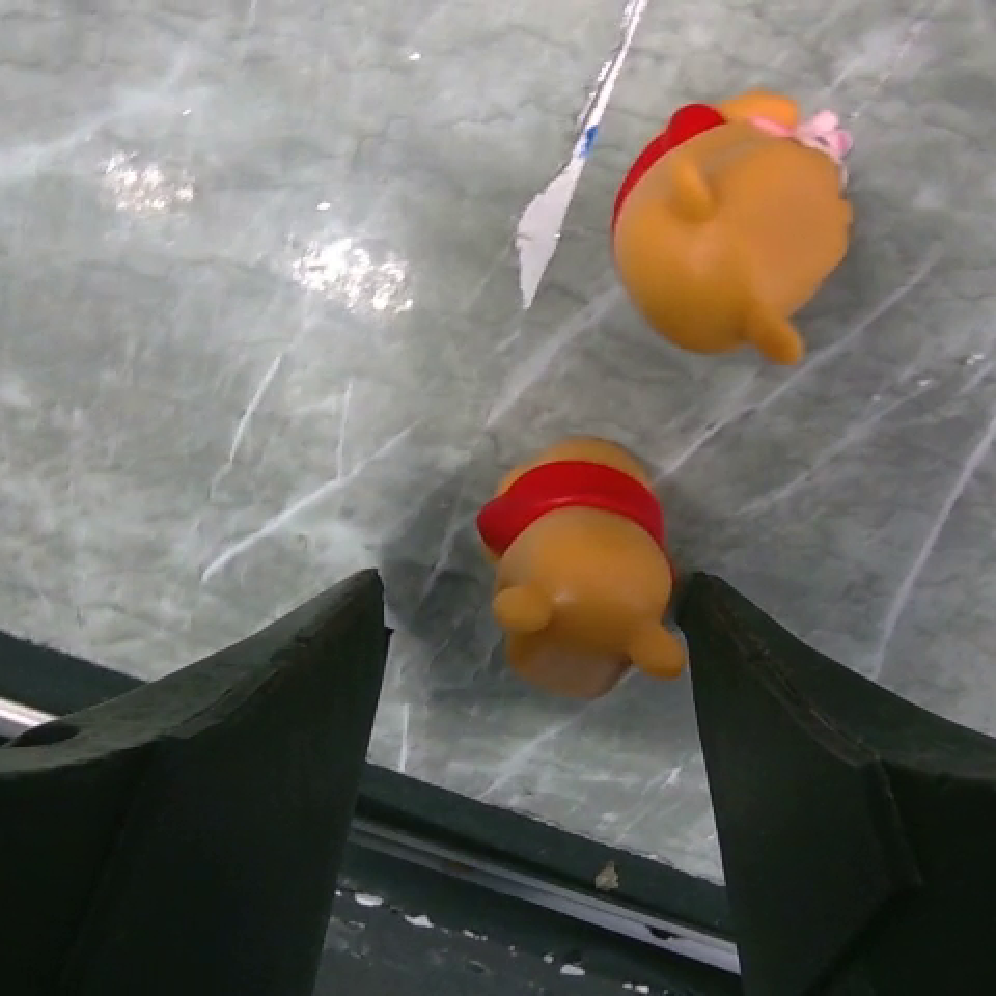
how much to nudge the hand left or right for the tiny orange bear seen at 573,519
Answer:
With respect to the gripper tips, the lateral displacement of the tiny orange bear seen at 573,519 is 7 mm right.
